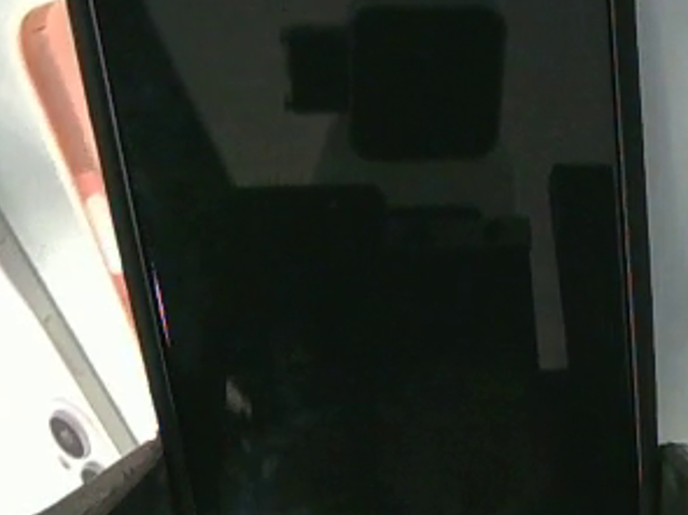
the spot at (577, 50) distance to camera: 0.124 meters
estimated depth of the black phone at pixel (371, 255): 0.131 meters
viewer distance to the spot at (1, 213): 0.259 meters
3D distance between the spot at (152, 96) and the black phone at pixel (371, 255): 0.037 meters
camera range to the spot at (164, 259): 0.133 meters
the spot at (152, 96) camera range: 0.129 meters
